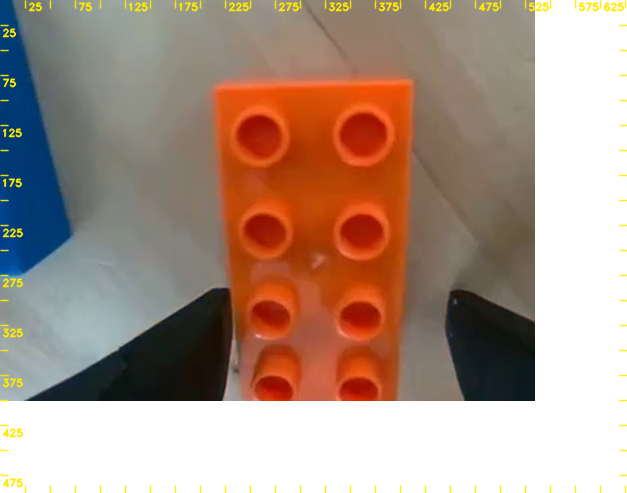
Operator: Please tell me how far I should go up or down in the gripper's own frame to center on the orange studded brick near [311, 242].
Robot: 21 mm up
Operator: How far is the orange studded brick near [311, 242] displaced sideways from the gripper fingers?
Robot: 8 mm to the left
